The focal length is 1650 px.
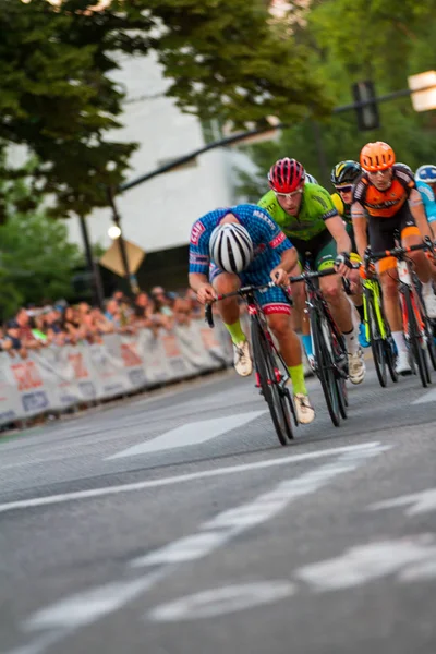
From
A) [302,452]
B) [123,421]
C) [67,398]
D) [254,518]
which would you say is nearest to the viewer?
[254,518]

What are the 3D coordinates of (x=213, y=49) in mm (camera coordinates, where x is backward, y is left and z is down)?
(-26375, 78, -4425)

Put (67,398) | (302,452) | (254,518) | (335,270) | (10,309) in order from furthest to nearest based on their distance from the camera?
(10,309), (67,398), (335,270), (302,452), (254,518)

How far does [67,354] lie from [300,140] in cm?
3574

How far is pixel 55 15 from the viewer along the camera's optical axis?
83.1ft

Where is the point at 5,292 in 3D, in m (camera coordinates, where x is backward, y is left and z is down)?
(-50.84, 6.52, -1.06)

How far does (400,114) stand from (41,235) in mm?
15370

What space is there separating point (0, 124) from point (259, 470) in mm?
17191

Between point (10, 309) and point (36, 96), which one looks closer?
point (36, 96)

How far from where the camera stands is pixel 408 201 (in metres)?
13.4

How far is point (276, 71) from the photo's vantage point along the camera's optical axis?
1069 inches

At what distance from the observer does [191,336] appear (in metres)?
30.2

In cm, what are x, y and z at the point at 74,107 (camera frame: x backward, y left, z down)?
(-2438, 211, -324)

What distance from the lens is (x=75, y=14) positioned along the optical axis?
86.2ft

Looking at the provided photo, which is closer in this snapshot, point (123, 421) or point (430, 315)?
point (430, 315)

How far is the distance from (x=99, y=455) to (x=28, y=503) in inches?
118

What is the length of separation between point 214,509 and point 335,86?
175 feet

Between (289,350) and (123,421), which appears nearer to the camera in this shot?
(289,350)

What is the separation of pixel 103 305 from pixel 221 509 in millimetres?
26043

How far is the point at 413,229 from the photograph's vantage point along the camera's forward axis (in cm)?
1352

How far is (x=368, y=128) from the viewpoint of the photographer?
36.5 meters

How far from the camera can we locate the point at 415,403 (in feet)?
37.5

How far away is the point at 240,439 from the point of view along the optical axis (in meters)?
11.2
